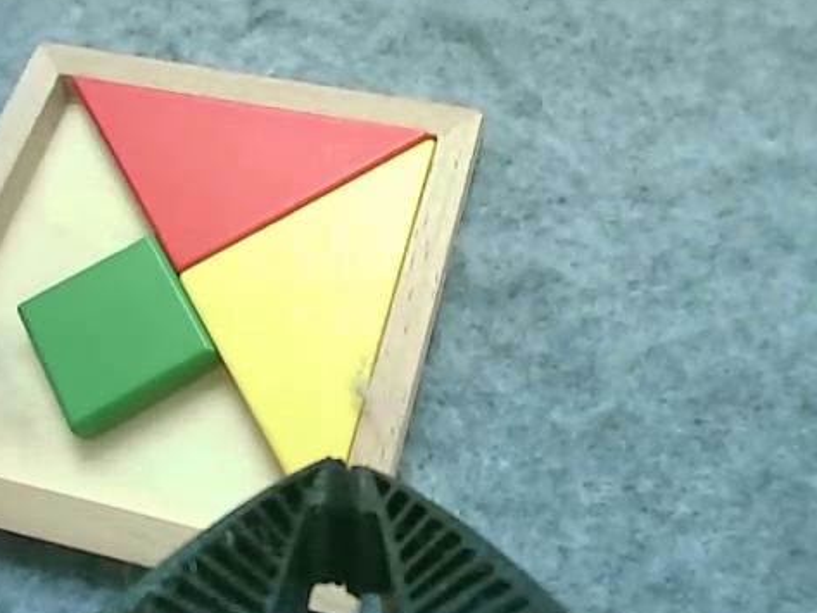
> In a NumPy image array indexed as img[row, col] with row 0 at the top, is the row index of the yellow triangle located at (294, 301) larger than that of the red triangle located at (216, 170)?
yes
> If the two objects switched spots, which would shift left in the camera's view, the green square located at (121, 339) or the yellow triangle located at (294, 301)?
the yellow triangle
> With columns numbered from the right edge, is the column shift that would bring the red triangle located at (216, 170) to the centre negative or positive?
negative
